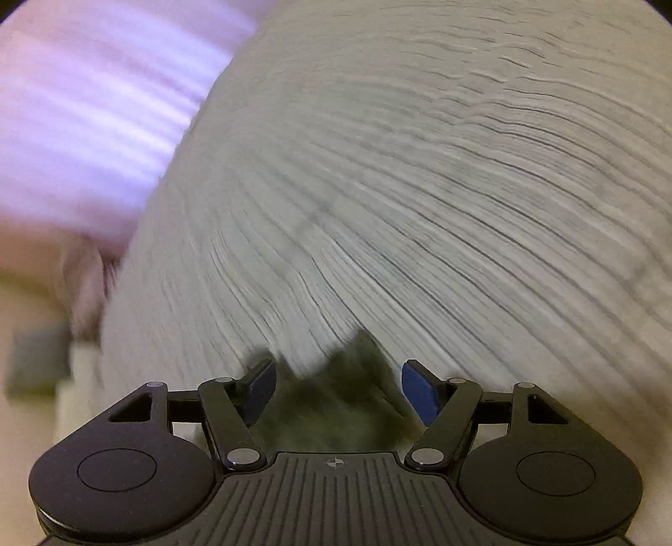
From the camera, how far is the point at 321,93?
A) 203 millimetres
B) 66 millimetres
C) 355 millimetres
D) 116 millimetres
C
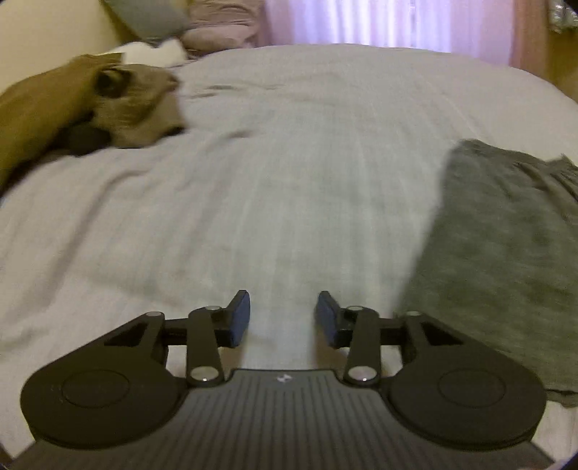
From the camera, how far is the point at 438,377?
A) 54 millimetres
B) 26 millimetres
A
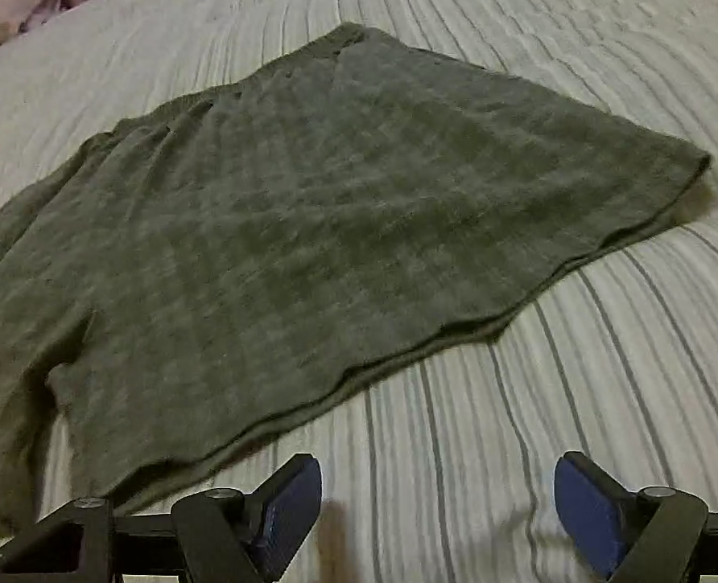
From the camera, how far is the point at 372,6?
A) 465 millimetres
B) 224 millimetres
A
